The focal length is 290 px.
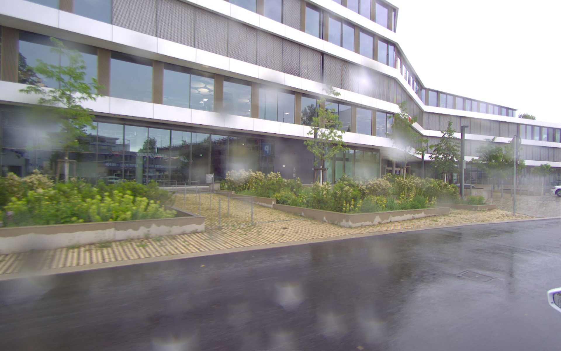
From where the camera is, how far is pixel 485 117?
5860cm

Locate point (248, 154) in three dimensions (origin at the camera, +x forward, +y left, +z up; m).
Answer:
(39.33, 4.62, 3.11)

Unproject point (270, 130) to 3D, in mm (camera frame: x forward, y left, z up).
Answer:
(26196, 1111, 4105)

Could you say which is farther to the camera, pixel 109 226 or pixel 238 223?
pixel 238 223

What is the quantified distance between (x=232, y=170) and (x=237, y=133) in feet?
32.7

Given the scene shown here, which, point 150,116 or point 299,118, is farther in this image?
point 299,118

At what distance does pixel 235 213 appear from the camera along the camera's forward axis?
985 cm

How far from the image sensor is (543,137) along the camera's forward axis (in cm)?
6407

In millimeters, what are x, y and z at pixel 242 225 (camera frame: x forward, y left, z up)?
(7953, 1124, -1269)

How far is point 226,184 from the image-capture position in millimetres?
16638

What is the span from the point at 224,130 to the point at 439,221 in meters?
19.5

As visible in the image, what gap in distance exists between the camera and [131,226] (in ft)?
21.0

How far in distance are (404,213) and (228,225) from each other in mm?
6162

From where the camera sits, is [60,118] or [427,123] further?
[427,123]

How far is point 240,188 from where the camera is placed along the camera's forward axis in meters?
15.5

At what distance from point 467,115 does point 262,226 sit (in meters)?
62.7

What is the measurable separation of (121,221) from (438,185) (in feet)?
49.1

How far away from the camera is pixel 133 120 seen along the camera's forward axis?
2109 centimetres

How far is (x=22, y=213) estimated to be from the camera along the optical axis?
759 cm

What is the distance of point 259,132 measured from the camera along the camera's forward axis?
27.3m

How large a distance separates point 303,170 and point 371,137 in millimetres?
9534

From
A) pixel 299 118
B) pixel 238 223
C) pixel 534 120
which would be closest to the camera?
pixel 238 223

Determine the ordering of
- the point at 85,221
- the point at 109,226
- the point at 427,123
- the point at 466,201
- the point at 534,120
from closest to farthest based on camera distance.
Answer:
the point at 109,226
the point at 85,221
the point at 466,201
the point at 427,123
the point at 534,120
